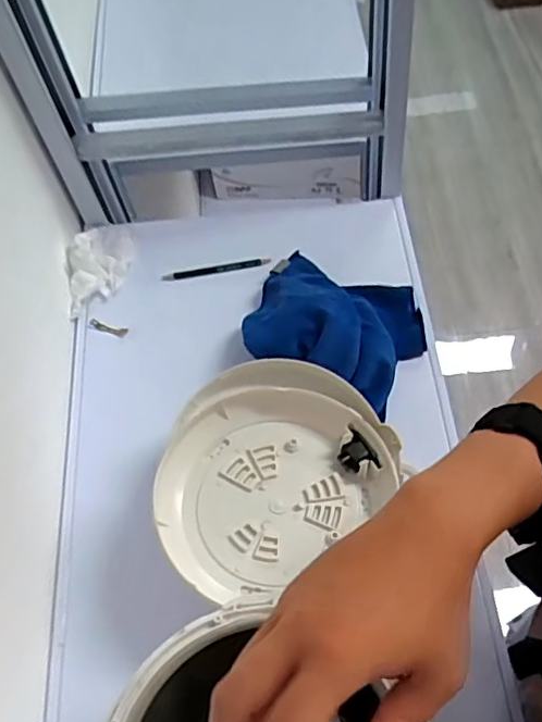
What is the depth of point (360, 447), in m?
0.562
